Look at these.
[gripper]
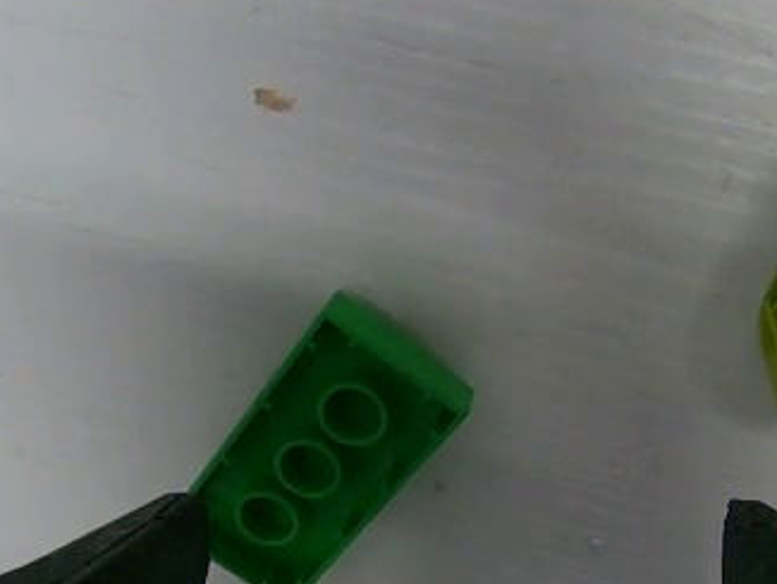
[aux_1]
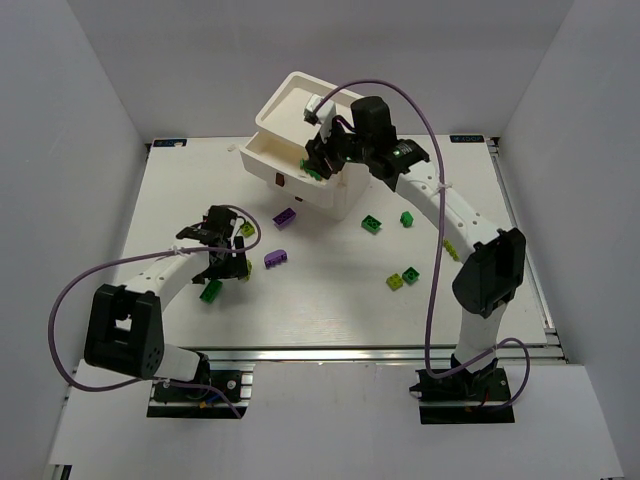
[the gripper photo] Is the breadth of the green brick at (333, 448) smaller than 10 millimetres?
No
